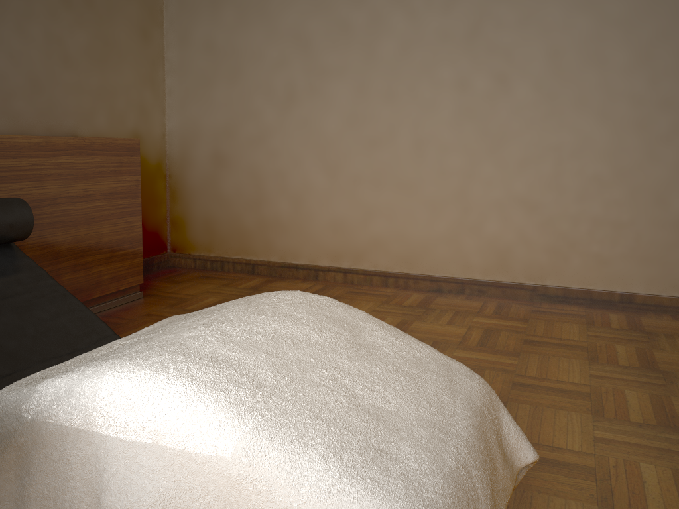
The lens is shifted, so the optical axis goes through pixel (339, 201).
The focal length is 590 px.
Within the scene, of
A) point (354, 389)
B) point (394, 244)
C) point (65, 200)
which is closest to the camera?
point (354, 389)

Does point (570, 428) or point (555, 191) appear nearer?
point (570, 428)

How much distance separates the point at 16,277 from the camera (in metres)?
1.62

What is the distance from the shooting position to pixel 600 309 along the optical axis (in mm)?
3132

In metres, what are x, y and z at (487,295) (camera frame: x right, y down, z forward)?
(0.85, 0.54, 3.38)

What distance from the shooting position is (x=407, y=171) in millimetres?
3497

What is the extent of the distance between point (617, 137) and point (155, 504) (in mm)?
2917

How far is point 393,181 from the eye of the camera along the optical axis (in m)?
3.53

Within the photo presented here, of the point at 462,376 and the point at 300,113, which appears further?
the point at 300,113

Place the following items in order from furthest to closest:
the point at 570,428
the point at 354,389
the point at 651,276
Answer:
the point at 651,276 → the point at 570,428 → the point at 354,389

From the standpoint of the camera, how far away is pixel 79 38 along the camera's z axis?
11.1 feet

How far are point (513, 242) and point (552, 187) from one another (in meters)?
0.37

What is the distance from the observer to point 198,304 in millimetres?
3176

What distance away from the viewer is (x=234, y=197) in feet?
13.0

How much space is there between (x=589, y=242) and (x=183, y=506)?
9.23 ft

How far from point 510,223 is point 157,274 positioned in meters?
2.30

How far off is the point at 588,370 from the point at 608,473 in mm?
761

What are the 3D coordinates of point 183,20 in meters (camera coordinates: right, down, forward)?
(-1.06, -1.24, 3.99)

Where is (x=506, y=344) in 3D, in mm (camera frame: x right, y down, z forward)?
(727, 624, 2553)

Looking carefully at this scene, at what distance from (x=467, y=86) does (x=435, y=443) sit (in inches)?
105

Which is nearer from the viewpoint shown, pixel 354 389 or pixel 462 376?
pixel 354 389

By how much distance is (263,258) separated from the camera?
3912 millimetres

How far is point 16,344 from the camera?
1.41 m
